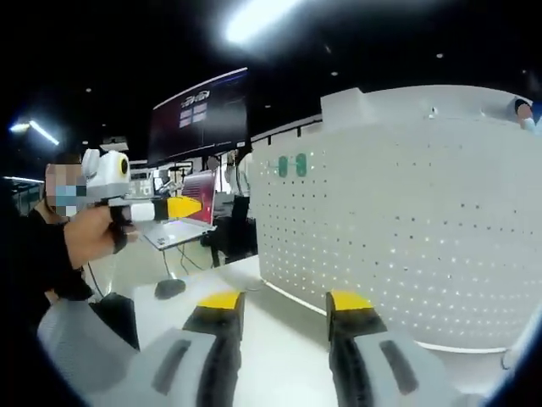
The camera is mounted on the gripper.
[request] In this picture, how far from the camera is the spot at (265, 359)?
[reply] Approx. 8.7 inches
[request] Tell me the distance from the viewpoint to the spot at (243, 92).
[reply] Approx. 22.2 inches
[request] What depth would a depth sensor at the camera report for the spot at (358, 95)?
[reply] Approx. 88.0 inches
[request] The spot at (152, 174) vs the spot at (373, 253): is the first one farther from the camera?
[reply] Yep
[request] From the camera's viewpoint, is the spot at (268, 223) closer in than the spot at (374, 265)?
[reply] Nope
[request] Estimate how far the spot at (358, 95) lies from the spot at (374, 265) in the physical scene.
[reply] Approx. 115.4 inches
